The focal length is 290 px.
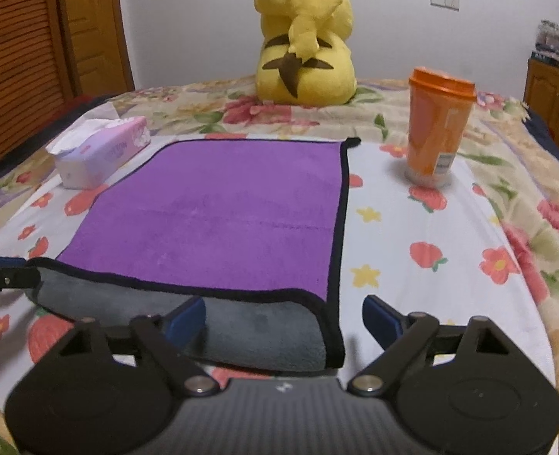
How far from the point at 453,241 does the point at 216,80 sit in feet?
3.038

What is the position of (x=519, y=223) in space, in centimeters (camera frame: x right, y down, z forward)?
(30.5, -0.7, 26.9)

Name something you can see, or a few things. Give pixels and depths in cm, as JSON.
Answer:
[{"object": "orange lidded cup", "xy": [436, 130], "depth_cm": 26.1}]

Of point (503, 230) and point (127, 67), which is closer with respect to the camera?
point (503, 230)

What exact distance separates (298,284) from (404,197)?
169 millimetres

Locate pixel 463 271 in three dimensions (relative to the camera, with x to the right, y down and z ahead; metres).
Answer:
(0.157, 0.037, 0.206)

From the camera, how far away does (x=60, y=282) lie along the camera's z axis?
0.191 metres

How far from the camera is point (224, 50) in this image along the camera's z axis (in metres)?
1.443

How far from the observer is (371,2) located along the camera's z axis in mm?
1095

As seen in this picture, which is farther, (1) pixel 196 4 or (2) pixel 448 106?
(1) pixel 196 4

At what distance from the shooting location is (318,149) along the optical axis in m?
0.378

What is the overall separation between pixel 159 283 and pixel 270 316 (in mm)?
95

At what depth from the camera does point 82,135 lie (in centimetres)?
36.2

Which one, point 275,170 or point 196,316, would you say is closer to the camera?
point 196,316

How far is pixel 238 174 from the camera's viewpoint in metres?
0.336

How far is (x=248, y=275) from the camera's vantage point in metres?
0.217

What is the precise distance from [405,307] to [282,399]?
6.50 inches

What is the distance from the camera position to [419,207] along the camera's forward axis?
0.911 feet
